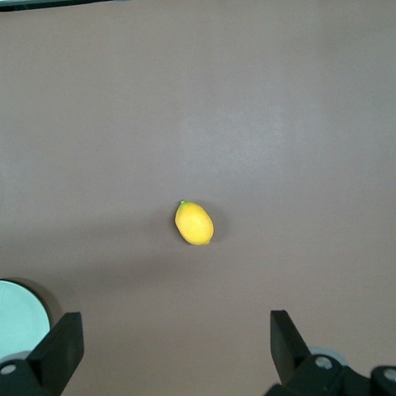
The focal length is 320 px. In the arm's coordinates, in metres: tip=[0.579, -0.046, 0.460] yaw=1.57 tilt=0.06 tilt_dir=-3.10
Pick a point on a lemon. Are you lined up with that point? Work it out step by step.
Lemon: pixel (194, 224)
Where the gripper would land: (191, 218)
Error right in the picture: about 0.006 m
Error up in the picture: about -0.009 m
Picture right, in the arm's axes = (cos(yaw), sin(yaw)) = (cos(1.57), sin(1.57)) = (0.001, 1.000)
Picture up, in the arm's axes = (-sin(yaw), cos(yaw)) = (-1.000, 0.001)
Move = error right * picture right + error up * picture up = 0.006 * (0.001, 1.000) + (-0.009) * (-1.000, 0.001) = (0.009, 0.006) m
New position = tip + move = (0.579, -0.046) + (0.009, 0.006) = (0.588, -0.040) m
Distance to move = sqrt(0.009^2 + 0.006^2) = 0.011 m
Lined up (within 0.02 m)? 0.011 < 0.02, so yes
